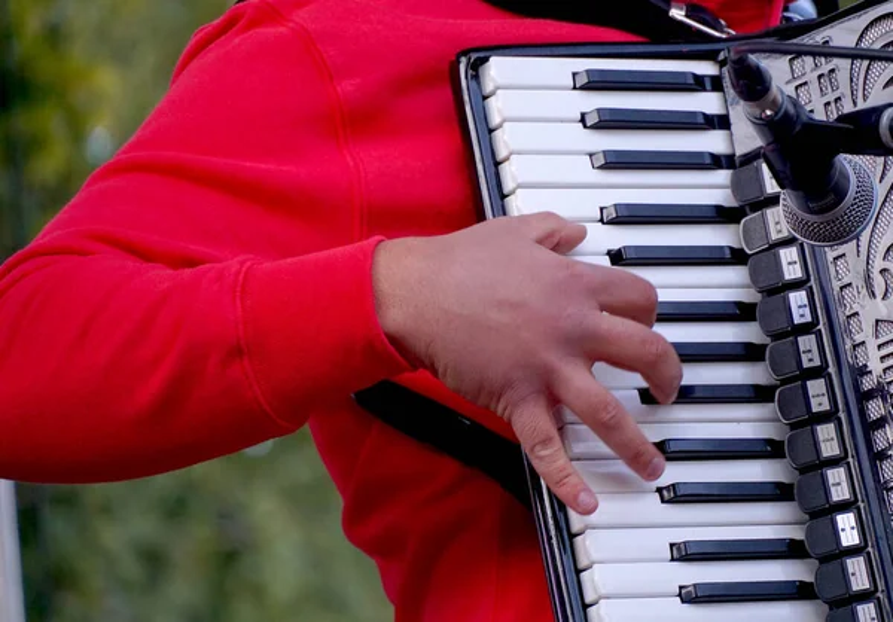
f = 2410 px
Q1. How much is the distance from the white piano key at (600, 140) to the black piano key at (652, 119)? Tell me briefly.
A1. Looks like 4 centimeters.

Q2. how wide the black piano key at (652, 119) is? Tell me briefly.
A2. It measures about 1 centimeter.

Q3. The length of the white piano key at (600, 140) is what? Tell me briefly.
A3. Estimated 14 centimeters.

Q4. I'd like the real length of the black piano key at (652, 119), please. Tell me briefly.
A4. 9 centimeters, roughly.

